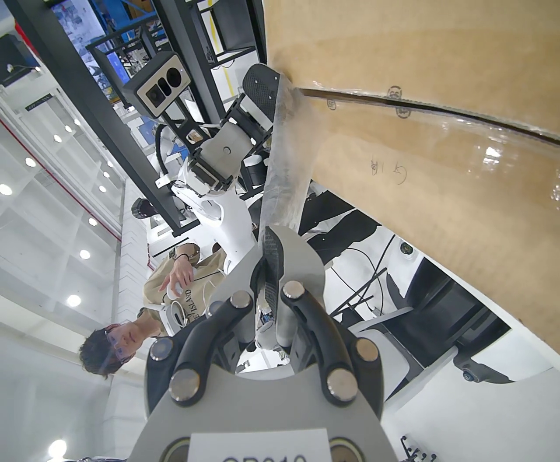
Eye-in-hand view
Prompt: What is the distance between the camera and the spot at (313, 68)?
Options: 352 mm | 170 mm
Response: 170 mm

Prompt: Need depth of the spot at (483, 122) from the camera.
Options: 156 mm | 89 mm
Response: 89 mm

Prompt: I want the depth gap: how far behind the spot at (316, 279) is the spot at (492, 245)?
Options: 26 mm | 40 mm
Response: 26 mm

Prompt: Measure how far the spot at (483, 122) and the spot at (357, 120) are from each other.
Options: 183 mm | 844 mm | 393 mm | 85 mm
Response: 85 mm

Prompt: Out of the spot at (376, 199) and the spot at (418, 103), which is closer in?
Options: the spot at (418, 103) | the spot at (376, 199)
Response: the spot at (418, 103)

Prompt: Please compute the straight-line distance between the spot at (316, 279) and the spot at (418, 103).
Options: 113 mm | 74 mm
Response: 113 mm

